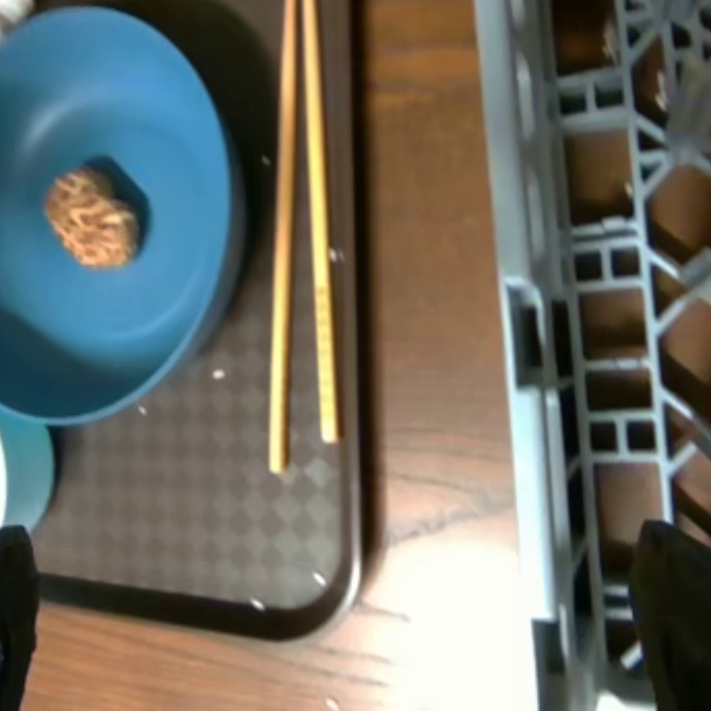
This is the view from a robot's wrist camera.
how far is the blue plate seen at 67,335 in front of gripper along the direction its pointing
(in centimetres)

27.3 cm

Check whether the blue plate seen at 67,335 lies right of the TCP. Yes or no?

no

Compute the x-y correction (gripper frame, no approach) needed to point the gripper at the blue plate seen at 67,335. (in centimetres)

left: 15.6 cm, down: 8.7 cm

